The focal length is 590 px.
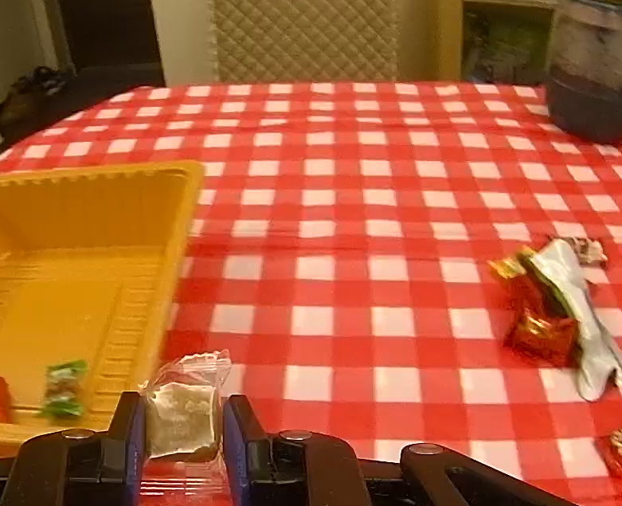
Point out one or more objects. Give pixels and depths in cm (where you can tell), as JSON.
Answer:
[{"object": "small clear-wrapped beige candy", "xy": [181, 413]}, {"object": "dark jar", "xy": [596, 70], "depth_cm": 58.8}, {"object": "green candy", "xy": [64, 389], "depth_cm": 33.4}, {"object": "red-and-white checked cloth", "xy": [345, 209], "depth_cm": 52.3}]

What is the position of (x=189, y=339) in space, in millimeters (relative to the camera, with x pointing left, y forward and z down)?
(82, 394, 58)

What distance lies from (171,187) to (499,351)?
27.5cm

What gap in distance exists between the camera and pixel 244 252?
47.1 centimetres

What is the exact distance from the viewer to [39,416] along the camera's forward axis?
1.081 ft

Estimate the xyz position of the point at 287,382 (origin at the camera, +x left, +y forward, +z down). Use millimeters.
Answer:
(13, 363, 79)

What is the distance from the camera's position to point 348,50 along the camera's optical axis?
1.305 metres

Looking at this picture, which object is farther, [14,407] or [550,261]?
[550,261]

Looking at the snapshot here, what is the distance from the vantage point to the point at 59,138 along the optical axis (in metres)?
0.671

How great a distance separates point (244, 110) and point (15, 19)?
2738 millimetres

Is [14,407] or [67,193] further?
[67,193]

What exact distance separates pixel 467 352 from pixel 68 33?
3.443 m

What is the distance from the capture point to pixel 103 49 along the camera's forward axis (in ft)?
10.553

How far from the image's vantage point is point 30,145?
66.0 centimetres

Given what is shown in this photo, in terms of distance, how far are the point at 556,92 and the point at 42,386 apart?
613 mm

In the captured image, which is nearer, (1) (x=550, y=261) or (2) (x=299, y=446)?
(2) (x=299, y=446)

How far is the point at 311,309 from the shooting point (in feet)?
1.373

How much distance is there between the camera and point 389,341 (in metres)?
0.391
